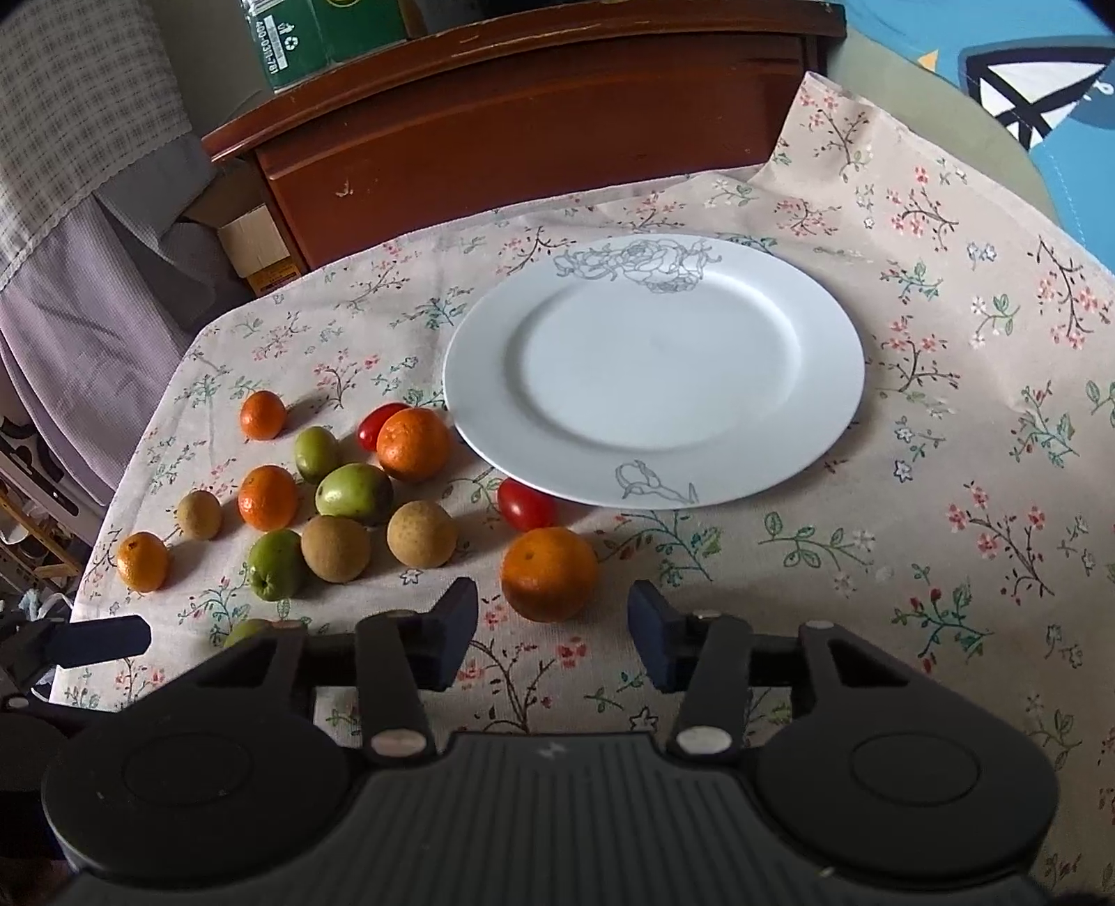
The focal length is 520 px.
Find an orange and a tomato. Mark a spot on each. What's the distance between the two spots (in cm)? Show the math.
Orange: at (548, 573), depth ≈ 16.4 cm
Tomato: at (524, 507), depth ≈ 19.6 cm
Gap across the image ≈ 2.1 cm
Depth gap = 19.6 − 16.4 = 3.2 cm
Total distance = √(gap across the image² + depth gap²) = √(2.1² + 3.2²) = 3.8 cm
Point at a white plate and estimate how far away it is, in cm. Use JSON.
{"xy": [648, 372], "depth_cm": 24.1}
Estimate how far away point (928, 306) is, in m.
0.235
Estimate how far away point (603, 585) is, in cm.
18.2
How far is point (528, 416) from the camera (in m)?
0.231
